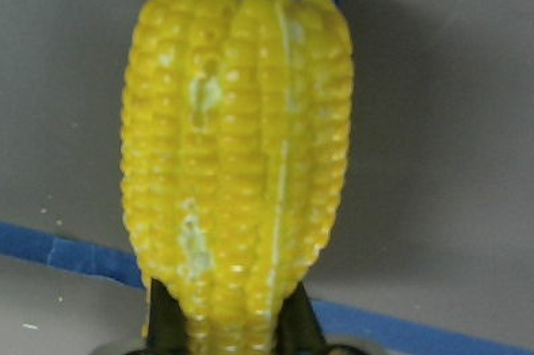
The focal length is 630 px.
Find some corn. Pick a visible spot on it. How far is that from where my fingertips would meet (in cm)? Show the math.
Where the fingertips would meet: pixel (224, 310), depth ≈ 16.0 cm
Corn: pixel (240, 76), depth ≈ 12.0 cm
Ahead = object depth − fingertip depth = 12.0 − 16.0 = -4.0 cm
Right of the fingertips ≈ 0.0 cm
Down from the fingertips ≈ -5.9 cm
Total distance = √(ahead² + right² + down²) = √((-4.0)² + 0.0² + (-5.9)²) = 7.1 cm
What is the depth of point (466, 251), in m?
0.172
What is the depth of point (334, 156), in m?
0.126
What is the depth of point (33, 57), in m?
0.176
